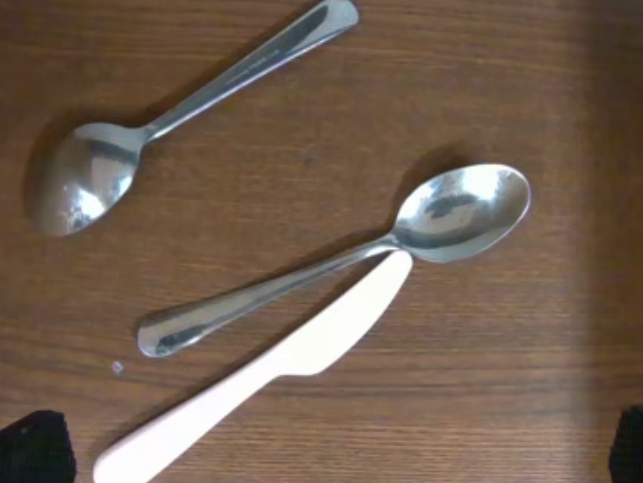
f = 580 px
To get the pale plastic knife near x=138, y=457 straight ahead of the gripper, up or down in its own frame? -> down
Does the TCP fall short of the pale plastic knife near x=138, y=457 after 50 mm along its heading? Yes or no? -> yes
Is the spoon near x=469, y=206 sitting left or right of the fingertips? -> right
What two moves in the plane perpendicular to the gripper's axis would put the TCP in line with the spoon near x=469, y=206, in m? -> right by 0.060 m, then down by 0.037 m
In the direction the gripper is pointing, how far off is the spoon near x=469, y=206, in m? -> 0.186 m
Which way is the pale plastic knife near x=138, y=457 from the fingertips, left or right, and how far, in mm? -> left by 95 mm
